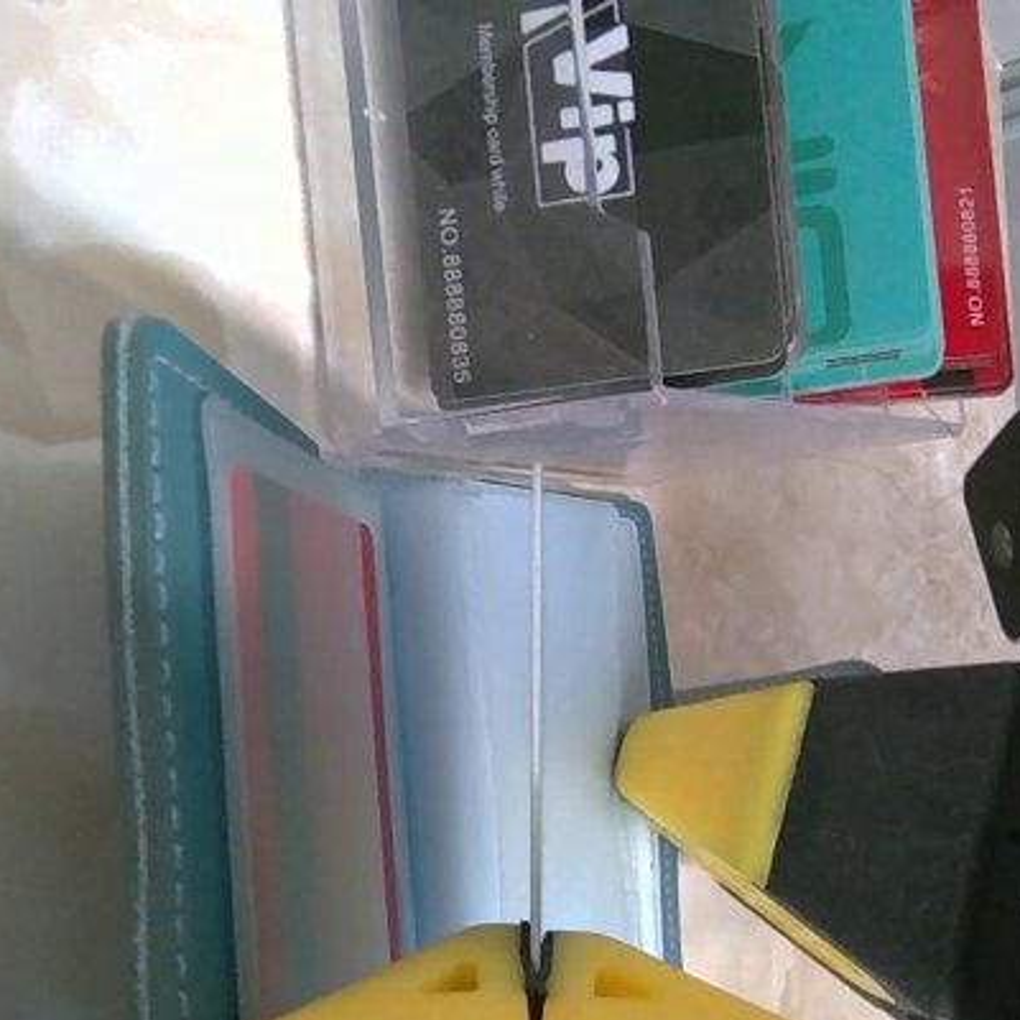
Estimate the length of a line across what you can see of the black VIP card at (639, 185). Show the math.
True span ~ 5.4 cm
Endpoints: (417, 205), (775, 173)
Apparent span = sqrt((775 - 417)**2 + (205 - 173)**2) = 359 px
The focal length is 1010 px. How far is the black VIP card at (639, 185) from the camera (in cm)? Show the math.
Depth = focal length * true span / apparent span = 1010 * 5.4 / 359 = 15.2 cm
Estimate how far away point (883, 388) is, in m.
0.192
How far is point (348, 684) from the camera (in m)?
0.123
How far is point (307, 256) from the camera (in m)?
0.148
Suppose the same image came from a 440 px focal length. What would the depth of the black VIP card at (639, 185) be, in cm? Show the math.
Depth = focal length * true span / apparent span = 440 * 5.4 / 359 = 6.6 cm
